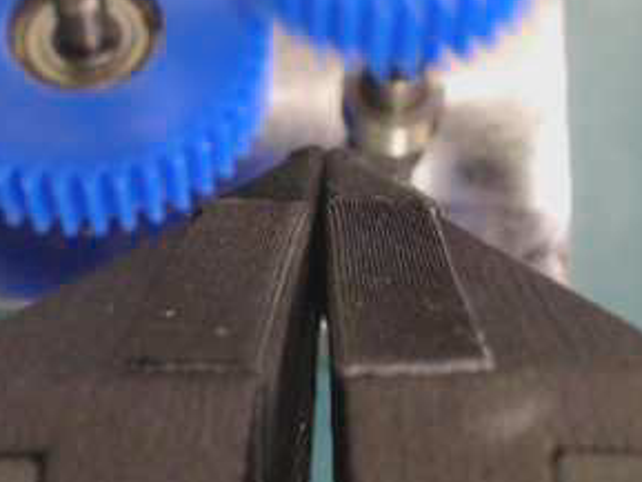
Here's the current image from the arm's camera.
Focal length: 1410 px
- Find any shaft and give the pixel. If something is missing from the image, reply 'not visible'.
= column 394, row 101
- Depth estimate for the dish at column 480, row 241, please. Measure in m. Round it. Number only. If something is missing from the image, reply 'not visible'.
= not visible
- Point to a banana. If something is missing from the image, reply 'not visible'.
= not visible
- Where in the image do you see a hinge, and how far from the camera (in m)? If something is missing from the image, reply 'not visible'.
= not visible
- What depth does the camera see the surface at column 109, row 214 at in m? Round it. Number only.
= 0.28
